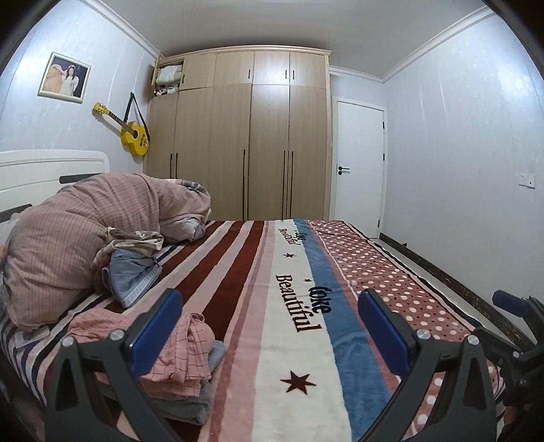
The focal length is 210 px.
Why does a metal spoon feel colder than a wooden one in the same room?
Metal conducts heat away from your hand faster than wood does.

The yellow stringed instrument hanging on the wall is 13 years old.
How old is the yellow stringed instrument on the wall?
13 years old

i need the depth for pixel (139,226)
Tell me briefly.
It's about 68 cm away.

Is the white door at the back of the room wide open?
No, it is closed.

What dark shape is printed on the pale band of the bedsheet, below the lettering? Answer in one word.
Star

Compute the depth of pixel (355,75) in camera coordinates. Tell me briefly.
Roughly 227 cm.

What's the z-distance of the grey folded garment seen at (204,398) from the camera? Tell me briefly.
I'd estimate 21 cm.

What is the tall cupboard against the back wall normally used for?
It is normally used for storing clothes and other belongings.

